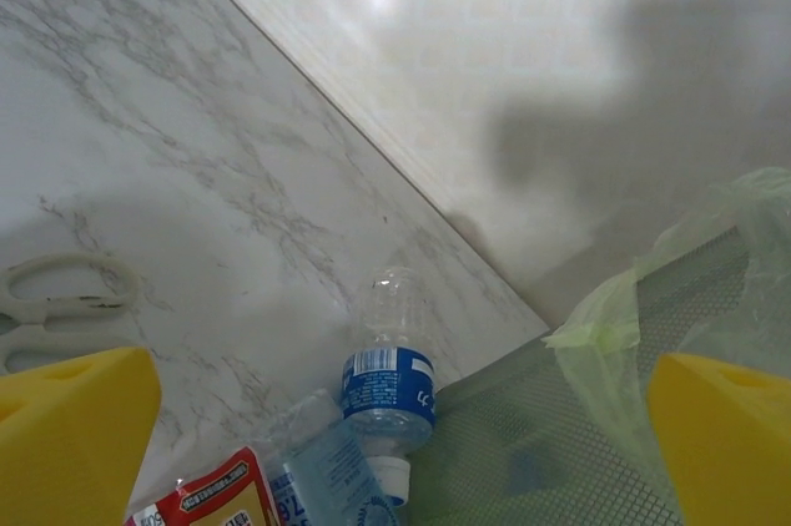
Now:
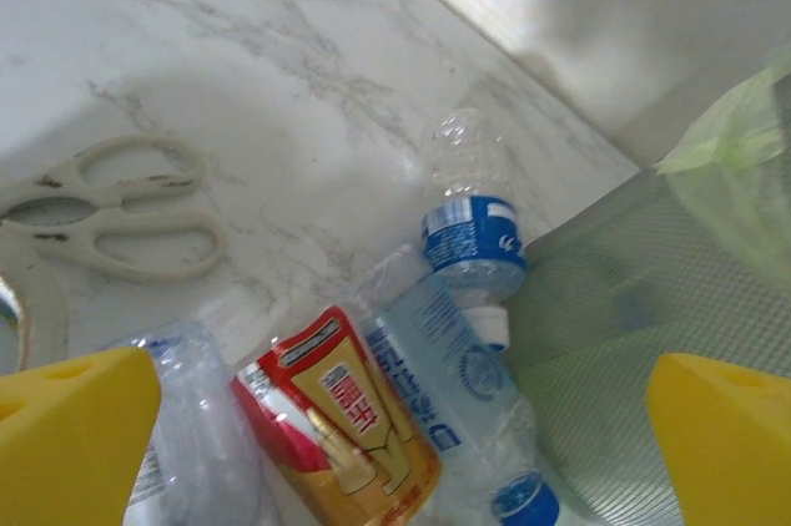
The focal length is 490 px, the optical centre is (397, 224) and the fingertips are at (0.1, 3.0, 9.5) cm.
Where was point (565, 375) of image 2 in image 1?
out of view
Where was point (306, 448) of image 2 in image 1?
out of view
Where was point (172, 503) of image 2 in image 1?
out of view
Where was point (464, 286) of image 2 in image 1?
[374, 432]
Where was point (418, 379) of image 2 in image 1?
out of view
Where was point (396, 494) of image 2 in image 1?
out of view
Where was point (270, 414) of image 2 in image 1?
out of view
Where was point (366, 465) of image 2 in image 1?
out of view
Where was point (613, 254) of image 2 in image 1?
[510, 413]
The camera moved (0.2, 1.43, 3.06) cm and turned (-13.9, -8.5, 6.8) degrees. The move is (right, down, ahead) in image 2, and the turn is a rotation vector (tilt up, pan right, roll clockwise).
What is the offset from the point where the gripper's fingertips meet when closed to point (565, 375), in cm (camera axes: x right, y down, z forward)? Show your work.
In image 1: out of view, so can't triangulate
Depth by eye ≈ 27.2 cm
Right of the camera = (x - centre x) * depth / focal length = (565 - 397) * 27.2 / 490 = 9.3 cm
Down from the camera = (y - centre y) * depth / focal length = (375 - 224) * 27.2 / 490 = 8.4 cm
From the fingertips = (right, down, depth) - fingertips = (9.3, 8.4, 27.2) - (0.1, 3.0, 9.5) = (9.2, 5.4, 17.7) cm
Between the fingers? no
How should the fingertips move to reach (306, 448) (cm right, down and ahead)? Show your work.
In image 1: out of view, so can't triangulate
Depth by eye ≈ 19.4 cm
Right of the camera = (x - centre x) * depth / focal length = (306 - 397) * 19.4 / 490 = -3.6 cm
Down from the camera = (y - centre y) * depth / focal length = (448 - 224) * 19.4 / 490 = 8.9 cm
From the fingertips = (right, down, depth) - fingertips = (-3.6, 8.9, 19.4) - (0.1, 3.0, 9.5) = (-3.7, 5.9, 9.9) cm
Between the fingers? no
